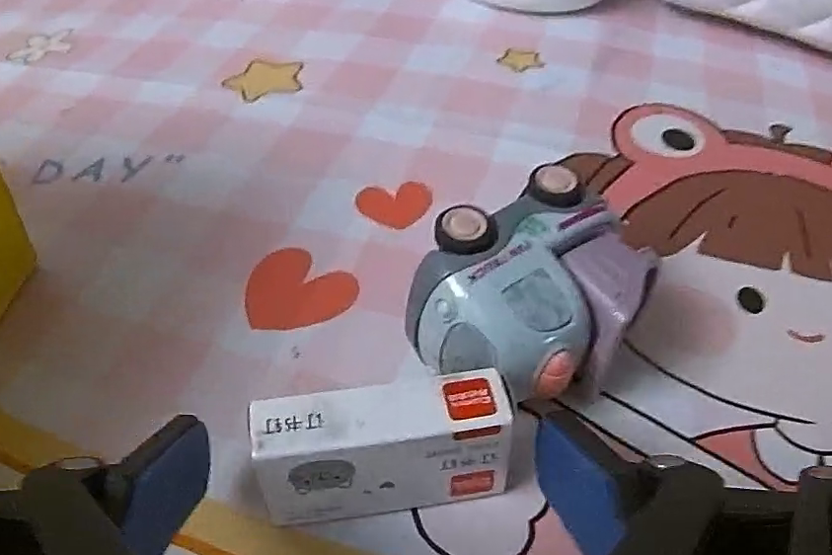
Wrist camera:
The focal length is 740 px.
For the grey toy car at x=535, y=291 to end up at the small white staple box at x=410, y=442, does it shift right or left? Left.
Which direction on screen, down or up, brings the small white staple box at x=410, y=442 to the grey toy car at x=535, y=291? Up.
